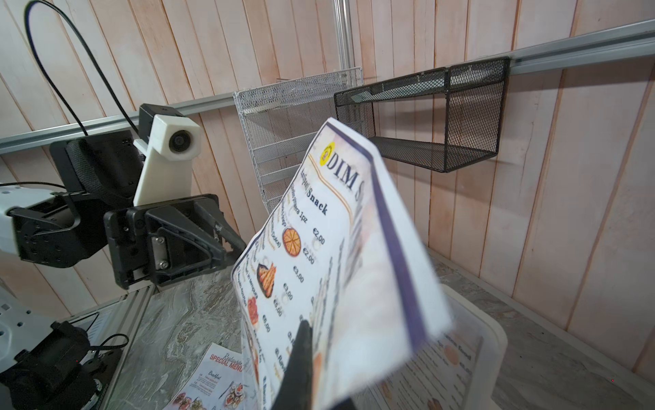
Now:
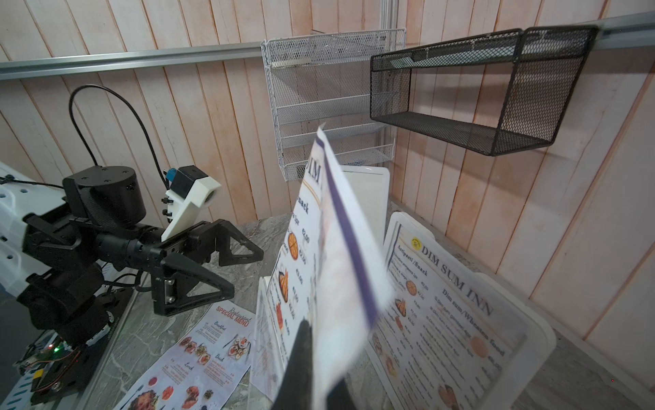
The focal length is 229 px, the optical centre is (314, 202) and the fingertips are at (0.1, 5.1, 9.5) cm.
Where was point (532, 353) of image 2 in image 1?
[490, 353]
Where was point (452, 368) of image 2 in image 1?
[435, 380]
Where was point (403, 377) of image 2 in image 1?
[397, 398]
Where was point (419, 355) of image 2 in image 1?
[407, 372]
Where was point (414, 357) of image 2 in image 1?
[403, 376]
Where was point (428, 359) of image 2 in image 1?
[415, 375]
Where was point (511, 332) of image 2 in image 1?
[472, 336]
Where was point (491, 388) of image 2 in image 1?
[467, 394]
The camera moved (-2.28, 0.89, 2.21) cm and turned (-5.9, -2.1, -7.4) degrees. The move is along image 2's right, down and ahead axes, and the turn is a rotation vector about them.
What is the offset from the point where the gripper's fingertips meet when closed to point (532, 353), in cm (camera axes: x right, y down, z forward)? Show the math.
Match in image 1: (490, 353)
Lens distortion: small
Corrected for the turn = (490, 353) rotated by (5.9, 2.1, 7.4) degrees = (473, 345)
Shift in x = 473 − 532 = -59 px
Pixels from centre = 473 − 314 = 159 px
Depth = (focal length × move right − pixels from centre × move ahead) / shift = (229 × (-2.28) − 159 × 2.21) / (-59) = (-522.12 − 351.39) / (-59) = -873.51 / (-59) = 14.8 cm
Right of the camera ≈ 14.2 cm
Down from the camera ≈ 9.1 cm
Offset = (right, down, depth) − fingertips = (14.2, 9.1, 14.8) − (0.1, 5.1, 9.5) = (14.1, 4.0, 5.3) cm
Between the fingers? no
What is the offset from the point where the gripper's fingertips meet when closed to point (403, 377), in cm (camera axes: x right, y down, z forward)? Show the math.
Match in image 1: (397, 398)
Lens distortion: small, but non-square pixels can throw off triangulation
Depth by eye ≈ 27.9 cm
Right of the camera ≈ 10.9 cm
Down from the camera ≈ 19.9 cm
Offset = (right, down, depth) − fingertips = (10.9, 19.9, 27.9) − (0.1, 5.1, 9.5) = (10.8, 14.8, 18.4) cm
Between the fingers? no
